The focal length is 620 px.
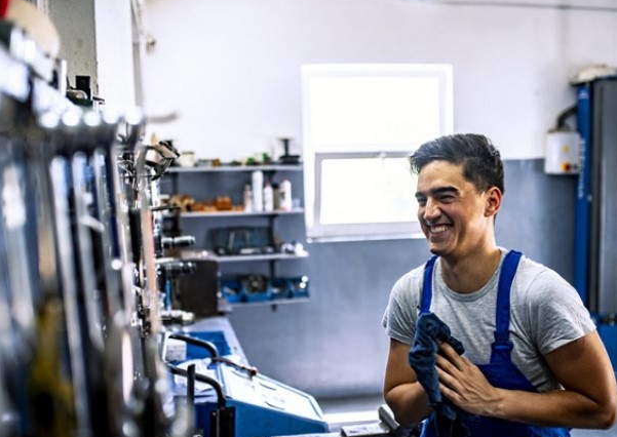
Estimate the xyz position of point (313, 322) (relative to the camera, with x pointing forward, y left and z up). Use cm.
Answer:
(439, -4, -75)

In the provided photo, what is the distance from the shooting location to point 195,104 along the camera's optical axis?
13.5 ft

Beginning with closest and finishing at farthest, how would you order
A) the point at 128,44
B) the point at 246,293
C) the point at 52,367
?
the point at 52,367 < the point at 128,44 < the point at 246,293

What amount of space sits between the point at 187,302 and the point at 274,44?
1913 mm

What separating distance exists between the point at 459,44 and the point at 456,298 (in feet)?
11.2

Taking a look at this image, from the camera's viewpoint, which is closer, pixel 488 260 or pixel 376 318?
pixel 488 260

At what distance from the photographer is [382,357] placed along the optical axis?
14.8ft

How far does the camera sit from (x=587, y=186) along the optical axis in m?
4.55

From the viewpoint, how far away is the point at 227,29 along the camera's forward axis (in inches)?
162

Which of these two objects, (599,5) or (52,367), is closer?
(52,367)

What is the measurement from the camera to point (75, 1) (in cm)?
179

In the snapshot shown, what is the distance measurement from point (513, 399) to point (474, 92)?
3.56 metres

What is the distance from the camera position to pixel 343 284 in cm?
442

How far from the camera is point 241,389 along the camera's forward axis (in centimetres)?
200

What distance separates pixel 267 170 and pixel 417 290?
2.75m

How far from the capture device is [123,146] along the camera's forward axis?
0.74m

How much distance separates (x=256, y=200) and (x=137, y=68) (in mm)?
1126

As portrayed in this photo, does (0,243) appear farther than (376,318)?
No

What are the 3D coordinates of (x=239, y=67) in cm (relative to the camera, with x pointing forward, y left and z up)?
(416, 46, 102)

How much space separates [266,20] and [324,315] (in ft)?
6.84

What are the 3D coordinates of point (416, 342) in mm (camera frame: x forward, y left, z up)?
(1281, -224, -257)

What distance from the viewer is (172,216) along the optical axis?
12.7ft

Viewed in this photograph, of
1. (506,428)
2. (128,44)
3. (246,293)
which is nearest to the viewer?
(506,428)
